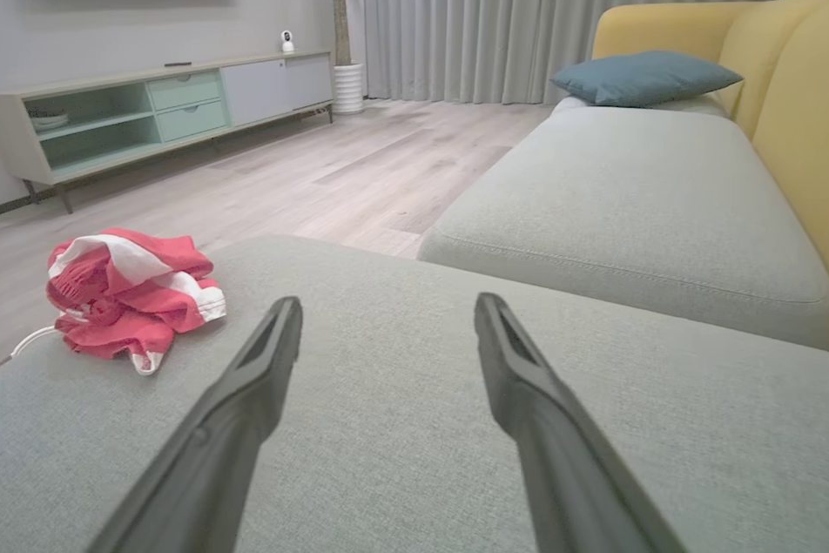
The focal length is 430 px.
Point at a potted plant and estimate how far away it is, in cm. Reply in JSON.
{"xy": [348, 70], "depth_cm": 333.5}
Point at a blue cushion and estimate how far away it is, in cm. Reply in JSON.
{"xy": [654, 77], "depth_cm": 140.2}
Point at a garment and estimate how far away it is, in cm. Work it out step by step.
Pixel: (135, 294)
Opposite edges: (55, 322), (211, 279)
Span in pixels = sqrt((211 - 55)^2 + (322 - 279)^2) = 162 px
Actual span: about 16.8 cm
Depth = focal length * actual span / span in pixels = 430 * 16.8 / 162 = 44.6 cm
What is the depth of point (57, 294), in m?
0.432
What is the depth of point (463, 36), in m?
3.542
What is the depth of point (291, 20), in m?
3.111
